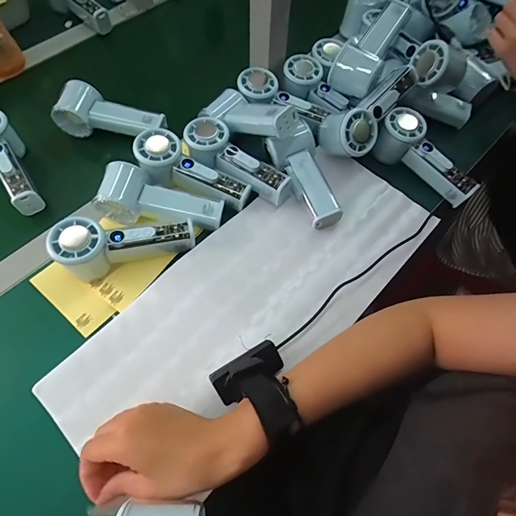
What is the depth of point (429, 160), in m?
0.459
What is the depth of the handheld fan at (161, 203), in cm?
44.3
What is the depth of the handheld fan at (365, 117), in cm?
47.9
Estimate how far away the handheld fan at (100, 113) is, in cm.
50.3
